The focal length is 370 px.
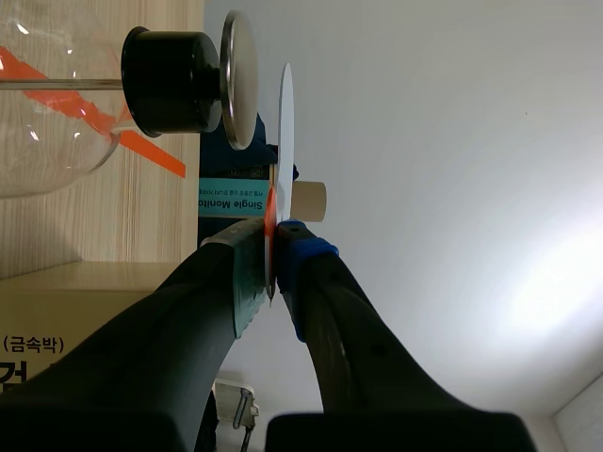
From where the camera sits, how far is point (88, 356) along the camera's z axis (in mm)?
60

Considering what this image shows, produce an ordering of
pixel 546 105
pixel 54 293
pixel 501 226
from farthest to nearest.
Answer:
pixel 501 226
pixel 546 105
pixel 54 293

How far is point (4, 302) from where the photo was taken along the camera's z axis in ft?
0.632

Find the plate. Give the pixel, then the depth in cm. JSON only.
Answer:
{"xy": [240, 79], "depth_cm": 13.7}

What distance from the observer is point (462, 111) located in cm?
104.2

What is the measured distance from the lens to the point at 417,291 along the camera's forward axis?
5.155ft

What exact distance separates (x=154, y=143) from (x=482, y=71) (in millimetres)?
910

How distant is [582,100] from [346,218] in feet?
2.524

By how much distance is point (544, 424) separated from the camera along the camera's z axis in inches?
93.88

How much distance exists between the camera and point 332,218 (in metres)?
1.310

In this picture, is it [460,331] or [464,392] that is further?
[464,392]

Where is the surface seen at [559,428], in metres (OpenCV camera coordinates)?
(1.615, 1.320, 2.335)

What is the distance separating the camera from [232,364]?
2.106 meters

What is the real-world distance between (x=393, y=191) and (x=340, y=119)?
0.314 metres

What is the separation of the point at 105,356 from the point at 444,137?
1.154 metres

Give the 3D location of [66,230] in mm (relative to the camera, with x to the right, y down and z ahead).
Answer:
(-183, 5, 276)

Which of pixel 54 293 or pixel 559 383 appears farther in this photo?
pixel 559 383

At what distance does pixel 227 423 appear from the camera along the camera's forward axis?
2.525 meters
